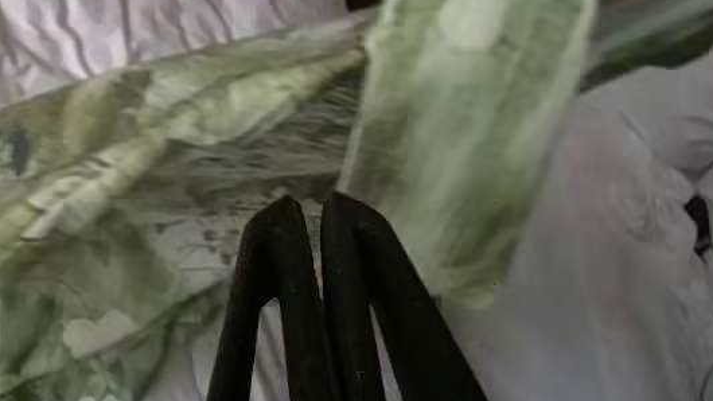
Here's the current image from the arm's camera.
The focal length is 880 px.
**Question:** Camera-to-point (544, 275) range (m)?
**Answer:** about 1.42m

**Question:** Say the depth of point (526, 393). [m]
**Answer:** about 1.42m

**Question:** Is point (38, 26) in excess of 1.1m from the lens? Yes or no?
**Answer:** no

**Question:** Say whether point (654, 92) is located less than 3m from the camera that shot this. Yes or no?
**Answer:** yes

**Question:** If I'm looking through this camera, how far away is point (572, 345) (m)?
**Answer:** about 1.38m

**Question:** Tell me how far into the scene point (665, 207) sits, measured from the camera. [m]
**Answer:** about 1.48m

